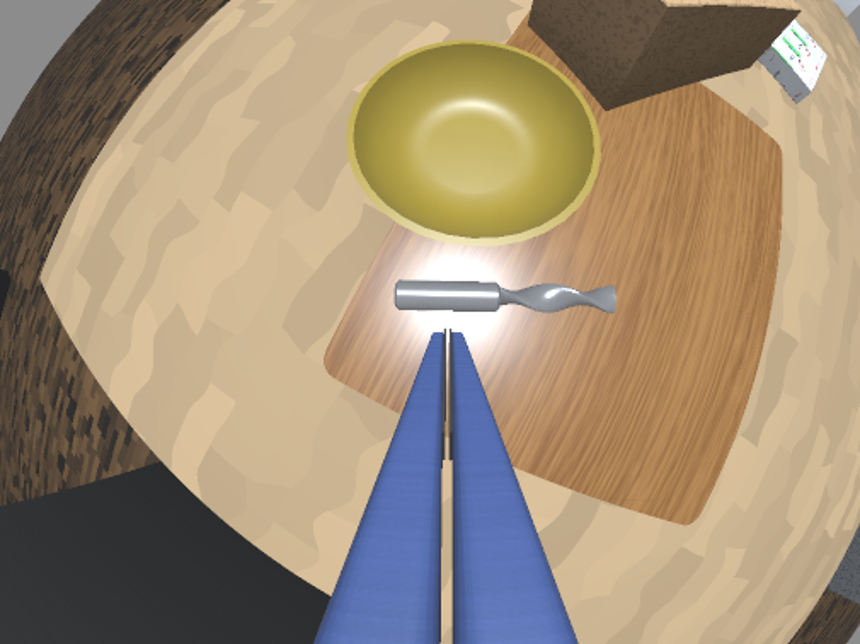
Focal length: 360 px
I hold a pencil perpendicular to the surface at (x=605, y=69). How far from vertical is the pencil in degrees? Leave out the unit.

90

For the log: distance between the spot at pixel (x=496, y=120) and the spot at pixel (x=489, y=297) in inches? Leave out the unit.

3.4

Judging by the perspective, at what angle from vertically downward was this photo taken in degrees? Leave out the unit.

6

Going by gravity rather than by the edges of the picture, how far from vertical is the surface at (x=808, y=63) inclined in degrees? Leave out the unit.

90

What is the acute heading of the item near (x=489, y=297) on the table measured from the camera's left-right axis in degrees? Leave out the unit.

2

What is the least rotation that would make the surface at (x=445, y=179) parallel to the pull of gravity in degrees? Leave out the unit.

90

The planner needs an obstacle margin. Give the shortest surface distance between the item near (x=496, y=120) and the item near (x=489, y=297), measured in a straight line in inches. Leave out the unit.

0.6

